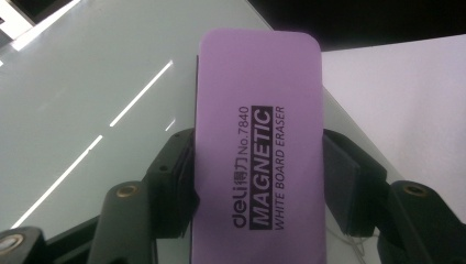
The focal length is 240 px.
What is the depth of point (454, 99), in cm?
28.5
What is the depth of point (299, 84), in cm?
8.7
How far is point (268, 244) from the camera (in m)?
0.077
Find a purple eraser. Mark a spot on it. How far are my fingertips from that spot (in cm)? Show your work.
Where the fingertips would meet: at (253, 147), depth: about 11.4 cm
Purple eraser: at (259, 221), depth: about 7.8 cm
Forward = object depth - fingertip depth = 7.8 - 11.4 = -3.6 cm
Right of the fingertips: about -0.1 cm
Down from the fingertips: about 2.2 cm
Straight-line distance = sqrt(forward^2 + right^2 + down^2) = sqrt((-3.6)^2 + (-0.1)^2 + 2.2^2) = 4.2 cm
